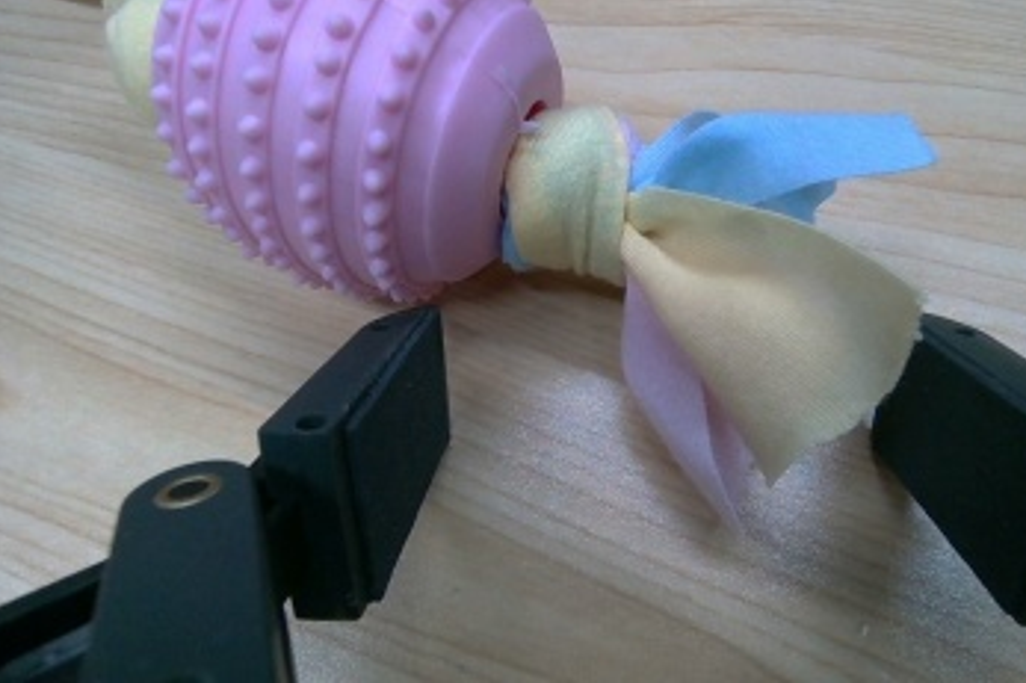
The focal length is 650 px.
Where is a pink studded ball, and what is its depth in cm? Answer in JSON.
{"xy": [350, 84], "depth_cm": 7.3}
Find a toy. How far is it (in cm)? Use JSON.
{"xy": [388, 161], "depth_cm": 7.6}
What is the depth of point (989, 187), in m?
0.128
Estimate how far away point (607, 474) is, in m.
0.100
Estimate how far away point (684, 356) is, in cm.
8.8
